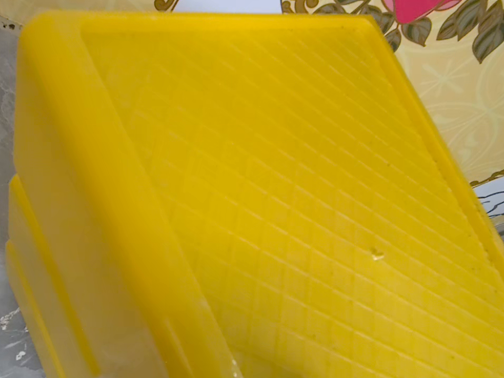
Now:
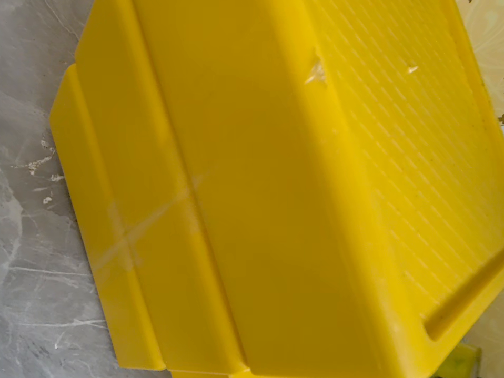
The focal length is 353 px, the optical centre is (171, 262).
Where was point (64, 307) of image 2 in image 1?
out of view
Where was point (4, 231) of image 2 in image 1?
out of view
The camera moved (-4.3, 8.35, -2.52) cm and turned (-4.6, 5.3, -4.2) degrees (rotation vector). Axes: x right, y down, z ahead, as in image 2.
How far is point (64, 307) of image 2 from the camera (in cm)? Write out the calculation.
In image 1: out of view, so can't triangulate
Depth by eye ≈ 27.8 cm
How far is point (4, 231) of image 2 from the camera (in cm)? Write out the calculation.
In image 1: out of view, so can't triangulate
Depth by eye ≈ 26.6 cm
